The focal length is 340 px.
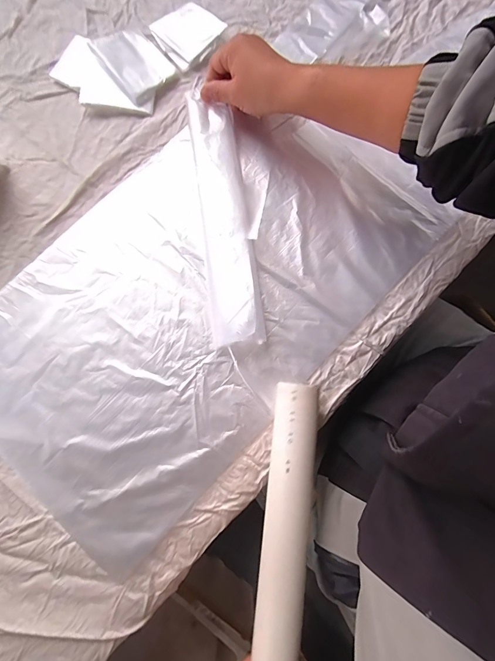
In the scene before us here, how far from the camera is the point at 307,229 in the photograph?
0.37 meters

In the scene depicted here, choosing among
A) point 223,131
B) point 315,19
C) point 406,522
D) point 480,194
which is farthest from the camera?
point 315,19

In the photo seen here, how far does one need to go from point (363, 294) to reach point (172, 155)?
26.6cm

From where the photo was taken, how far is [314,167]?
38.7 centimetres

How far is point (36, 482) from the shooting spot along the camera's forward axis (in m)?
0.32

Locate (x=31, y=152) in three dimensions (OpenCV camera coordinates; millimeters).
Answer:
(-252, -207, 392)

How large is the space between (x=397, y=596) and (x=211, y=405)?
0.681 feet

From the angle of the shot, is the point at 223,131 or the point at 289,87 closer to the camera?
the point at 289,87

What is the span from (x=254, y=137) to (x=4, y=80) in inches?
12.51

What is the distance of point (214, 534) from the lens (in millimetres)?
327

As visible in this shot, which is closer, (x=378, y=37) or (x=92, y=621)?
(x=92, y=621)

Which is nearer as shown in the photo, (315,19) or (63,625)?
(63,625)

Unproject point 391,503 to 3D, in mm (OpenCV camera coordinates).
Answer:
(90, 108, 210)

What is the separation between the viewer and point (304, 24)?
1.370 feet

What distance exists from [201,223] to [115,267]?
0.346ft

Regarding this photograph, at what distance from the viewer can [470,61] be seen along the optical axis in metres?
0.23

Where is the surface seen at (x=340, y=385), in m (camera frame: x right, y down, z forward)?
(0.096, 0.057, 0.346)

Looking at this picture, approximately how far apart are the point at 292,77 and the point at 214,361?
0.921 feet

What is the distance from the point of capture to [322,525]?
32.2cm

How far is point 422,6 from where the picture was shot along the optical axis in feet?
1.38

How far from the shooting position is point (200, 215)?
37.2 cm

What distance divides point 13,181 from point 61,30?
0.21 metres

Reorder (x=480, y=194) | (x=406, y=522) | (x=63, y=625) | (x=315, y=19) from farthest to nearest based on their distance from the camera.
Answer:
(x=315, y=19) → (x=63, y=625) → (x=480, y=194) → (x=406, y=522)
